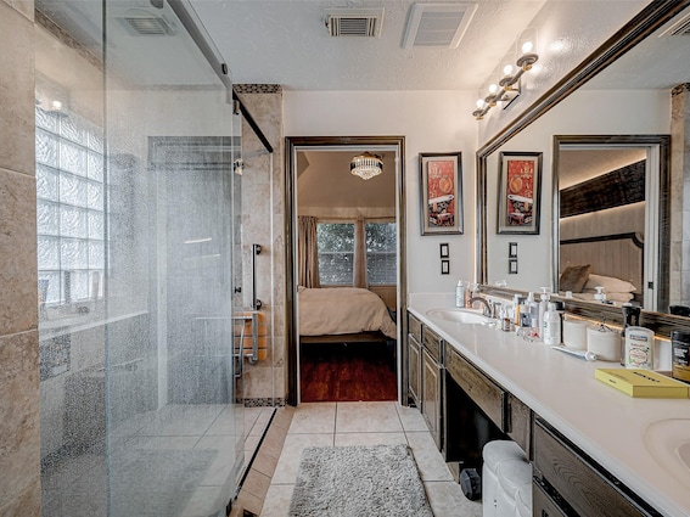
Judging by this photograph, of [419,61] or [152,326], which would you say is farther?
[419,61]

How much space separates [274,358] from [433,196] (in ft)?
6.02

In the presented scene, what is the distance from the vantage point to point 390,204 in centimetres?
596

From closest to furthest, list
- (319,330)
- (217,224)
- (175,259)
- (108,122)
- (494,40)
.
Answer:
(108,122)
(175,259)
(217,224)
(494,40)
(319,330)

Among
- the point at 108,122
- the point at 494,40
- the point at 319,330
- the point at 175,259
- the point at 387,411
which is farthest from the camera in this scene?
the point at 319,330

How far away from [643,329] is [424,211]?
1720 mm

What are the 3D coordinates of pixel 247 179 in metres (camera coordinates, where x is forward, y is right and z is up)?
(2.58, -0.77, 0.63)

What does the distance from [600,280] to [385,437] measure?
1.60 meters

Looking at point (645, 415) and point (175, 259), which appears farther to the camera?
point (175, 259)

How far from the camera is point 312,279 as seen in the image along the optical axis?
5.92 meters

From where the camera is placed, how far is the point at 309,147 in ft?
8.82

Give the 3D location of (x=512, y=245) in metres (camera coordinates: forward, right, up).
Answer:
(2.15, 1.12, 0.09)

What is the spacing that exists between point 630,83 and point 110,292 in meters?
1.96

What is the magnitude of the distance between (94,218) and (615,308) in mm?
1881

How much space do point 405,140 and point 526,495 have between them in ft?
7.80

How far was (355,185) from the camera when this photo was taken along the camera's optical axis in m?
5.58

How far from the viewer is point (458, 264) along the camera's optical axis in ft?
8.79

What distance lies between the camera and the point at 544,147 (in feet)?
5.91

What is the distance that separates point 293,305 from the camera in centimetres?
270

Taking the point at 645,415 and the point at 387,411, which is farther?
the point at 387,411

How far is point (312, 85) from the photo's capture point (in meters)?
2.56

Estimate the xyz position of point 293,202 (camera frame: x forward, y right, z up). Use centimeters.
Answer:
(268, -42, 46)

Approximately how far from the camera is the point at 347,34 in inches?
76.9
